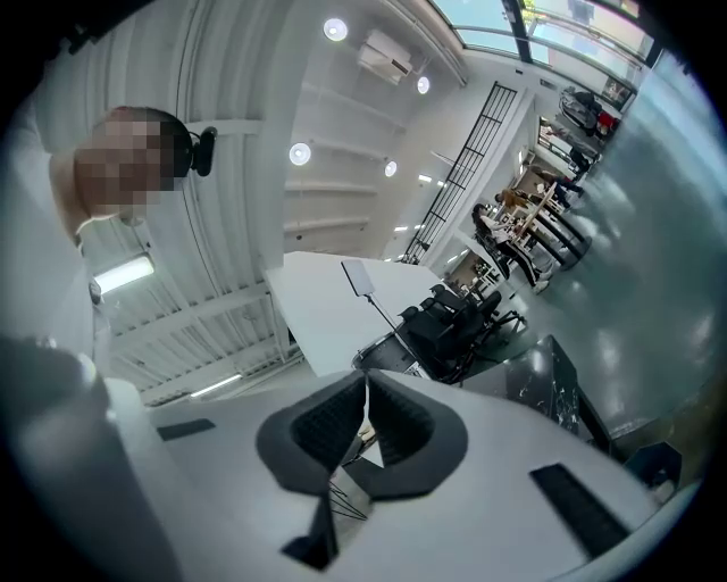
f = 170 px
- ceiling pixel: (228, 172)
